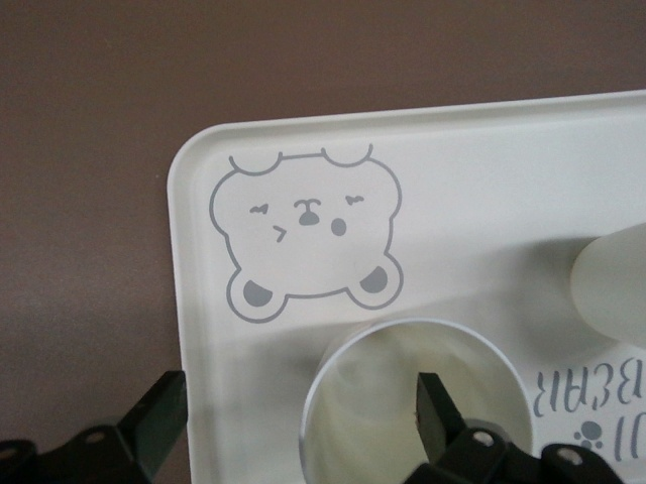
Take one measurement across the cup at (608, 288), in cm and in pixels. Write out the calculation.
Real span: about 5.2 cm
Edge pixels: (608, 235), (608, 336)
Apparent span = 336 - 235 = 101 px
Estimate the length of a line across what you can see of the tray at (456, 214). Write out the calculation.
Real span: about 21.1 cm
Edge pixels: (177, 289), (568, 286)
Apparent span = sqrt((568 - 177)^2 + (289 - 286)^2) = 391 px
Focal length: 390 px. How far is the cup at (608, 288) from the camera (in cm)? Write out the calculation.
Depth = focal length * real span / apparent span = 390 * 5.2 / 101 = 20.1 cm
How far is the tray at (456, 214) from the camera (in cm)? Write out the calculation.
Depth = focal length * real span / apparent span = 390 * 21.1 / 391 = 21.0 cm
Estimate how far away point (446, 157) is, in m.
0.22
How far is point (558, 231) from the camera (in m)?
0.22
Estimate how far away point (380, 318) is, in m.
0.21
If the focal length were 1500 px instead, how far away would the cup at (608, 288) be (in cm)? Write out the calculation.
Depth = focal length * real span / apparent span = 1500 * 5.2 / 101 = 77.2 cm
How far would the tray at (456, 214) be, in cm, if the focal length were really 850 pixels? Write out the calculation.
Depth = focal length * real span / apparent span = 850 * 21.1 / 391 = 45.9 cm
